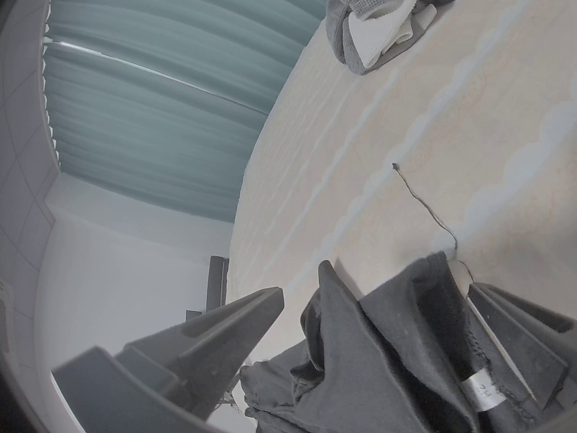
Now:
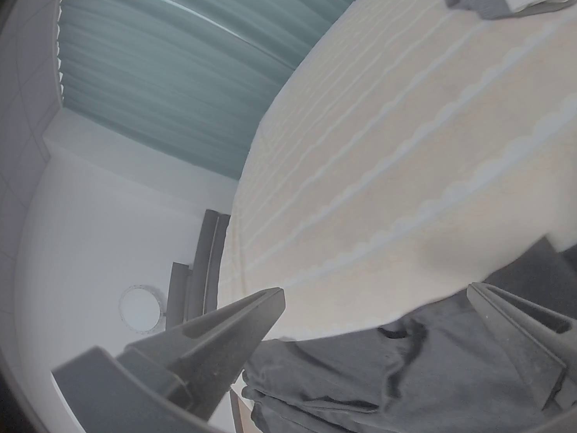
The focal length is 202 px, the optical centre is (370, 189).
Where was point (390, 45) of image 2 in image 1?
[312, 105]
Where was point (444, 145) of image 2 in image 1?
[322, 204]
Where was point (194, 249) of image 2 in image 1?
[204, 295]
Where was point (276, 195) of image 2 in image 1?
[254, 242]
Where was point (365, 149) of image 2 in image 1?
[292, 206]
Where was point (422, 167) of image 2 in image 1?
[313, 222]
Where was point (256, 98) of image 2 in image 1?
[241, 147]
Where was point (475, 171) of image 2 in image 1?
[334, 226]
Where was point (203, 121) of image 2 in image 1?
[196, 174]
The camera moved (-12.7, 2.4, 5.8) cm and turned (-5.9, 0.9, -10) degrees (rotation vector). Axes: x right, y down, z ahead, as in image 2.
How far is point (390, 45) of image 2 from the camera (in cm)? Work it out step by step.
Match in image 1: (312, 105)
Lens distortion: too large to triangulate
Depth by eye ≈ 31.2 cm
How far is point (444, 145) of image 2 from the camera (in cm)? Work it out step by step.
Match in image 1: (322, 204)
Lens distortion: small
With the camera's turn undone = (322, 204) rotated by (5.9, -0.9, 10) degrees = (319, 174)
Parallax in x = 319 - 444 = -125 px
Pixels from centre = 319 - 370 = -51 px
Depth = (focal length * move right - pixels from centre * move ahead) / parallax = (202 * (-12.7) - (-51) * 5.8) / (-125) = (-2565.4 - (-295.8)) / (-125) = -2269.6 / (-125) = 18.2 cm
